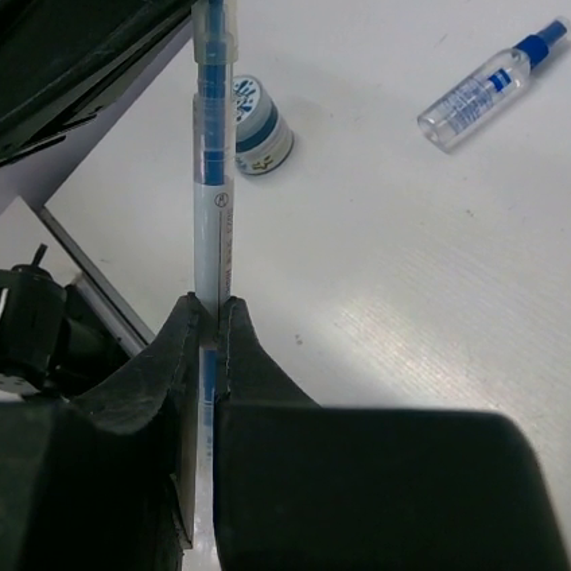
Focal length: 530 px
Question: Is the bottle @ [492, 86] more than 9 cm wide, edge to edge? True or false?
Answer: false

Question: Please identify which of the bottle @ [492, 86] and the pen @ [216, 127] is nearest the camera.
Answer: the pen

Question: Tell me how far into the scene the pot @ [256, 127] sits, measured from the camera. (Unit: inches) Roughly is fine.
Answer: 18 in

